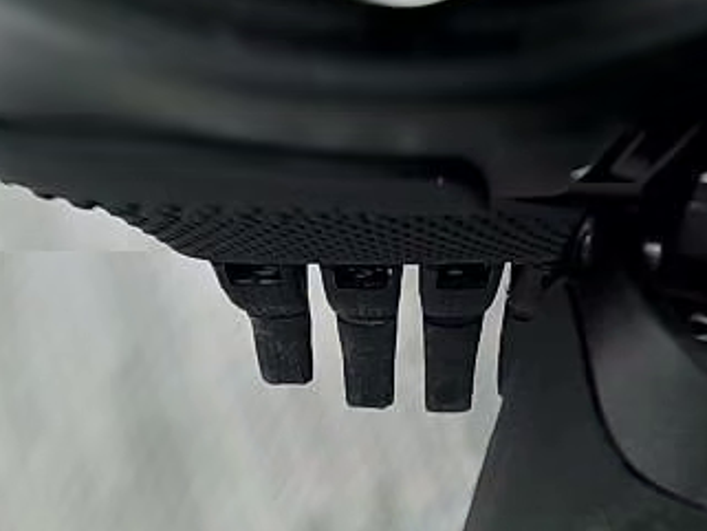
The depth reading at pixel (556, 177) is 2.4 inches.
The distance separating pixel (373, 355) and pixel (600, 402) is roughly 4.1 inches.
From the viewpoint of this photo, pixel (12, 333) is 26.9 inches away.
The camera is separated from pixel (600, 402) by 2.3 inches.
